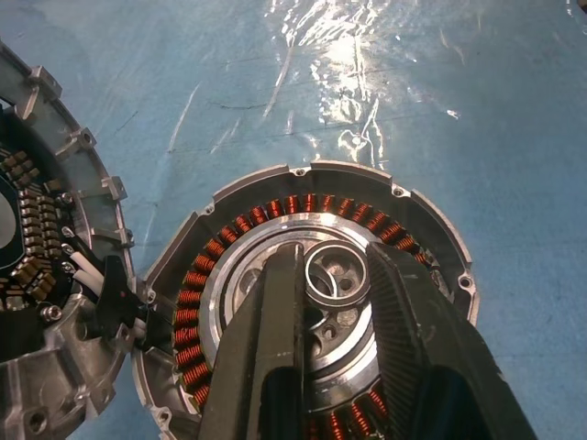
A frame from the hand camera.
the spot at pixel 165,46 distance to camera (mm) = 279
the spot at pixel 369,379 distance from the spot at pixel 486,313 (mm) = 50
distance from camera to the spot at pixel 369,379 (mm) = 87
line length the spot at pixel 165,46 to the spot at pixel 579,228 (mm) = 290
camera depth of the spot at pixel 583,249 (mm) = 116
